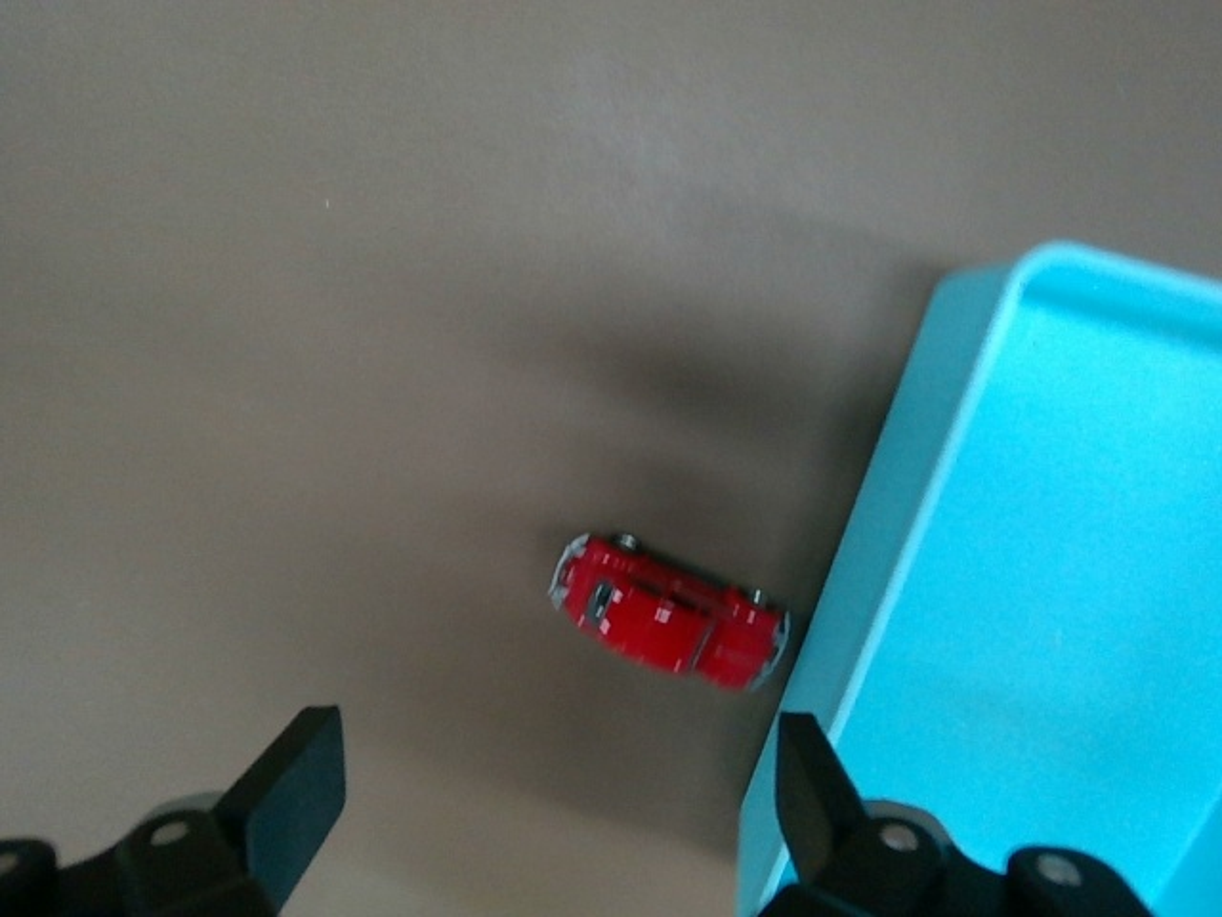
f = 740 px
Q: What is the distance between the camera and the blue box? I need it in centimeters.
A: 36.1 cm
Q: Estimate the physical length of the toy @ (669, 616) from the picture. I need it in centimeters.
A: 11.3 cm
